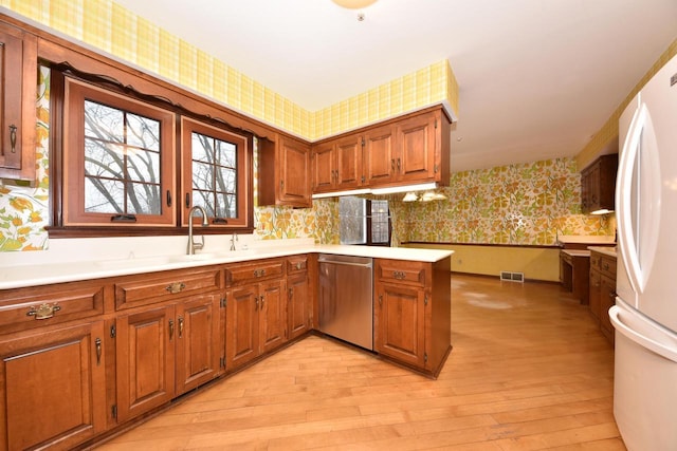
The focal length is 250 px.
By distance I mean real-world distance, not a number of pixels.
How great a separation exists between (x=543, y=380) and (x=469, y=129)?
2981 millimetres

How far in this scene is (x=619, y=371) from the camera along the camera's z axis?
53.2 inches

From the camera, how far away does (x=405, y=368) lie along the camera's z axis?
2.04 m

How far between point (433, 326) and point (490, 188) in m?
4.81

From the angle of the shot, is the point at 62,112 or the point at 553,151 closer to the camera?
the point at 62,112

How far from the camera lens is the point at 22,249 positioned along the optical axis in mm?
1406

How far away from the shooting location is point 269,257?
7.00 ft

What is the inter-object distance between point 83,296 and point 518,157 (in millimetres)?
6174

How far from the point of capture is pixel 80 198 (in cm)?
159

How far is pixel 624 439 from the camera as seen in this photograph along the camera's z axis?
128cm

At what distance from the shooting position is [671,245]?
37.3 inches

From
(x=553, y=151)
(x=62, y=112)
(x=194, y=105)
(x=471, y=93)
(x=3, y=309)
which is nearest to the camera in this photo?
(x=3, y=309)

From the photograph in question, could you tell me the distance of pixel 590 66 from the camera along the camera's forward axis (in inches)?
84.5

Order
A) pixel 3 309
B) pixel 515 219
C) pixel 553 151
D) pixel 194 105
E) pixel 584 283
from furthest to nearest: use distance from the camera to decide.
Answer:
pixel 515 219 → pixel 553 151 → pixel 584 283 → pixel 194 105 → pixel 3 309

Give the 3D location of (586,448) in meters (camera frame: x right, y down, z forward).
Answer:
(1.28, 1.15, 1.31)

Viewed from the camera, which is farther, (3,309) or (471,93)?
(471,93)

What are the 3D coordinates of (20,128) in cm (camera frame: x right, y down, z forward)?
(-159, -49, 127)

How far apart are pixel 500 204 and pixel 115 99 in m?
6.27

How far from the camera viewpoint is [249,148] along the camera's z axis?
2.57 metres

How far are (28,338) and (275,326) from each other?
4.70 ft

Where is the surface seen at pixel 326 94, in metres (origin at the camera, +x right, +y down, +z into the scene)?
(-0.12, -1.34, 2.60)

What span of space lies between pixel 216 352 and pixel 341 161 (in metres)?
2.06

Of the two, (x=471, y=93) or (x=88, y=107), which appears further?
(x=471, y=93)
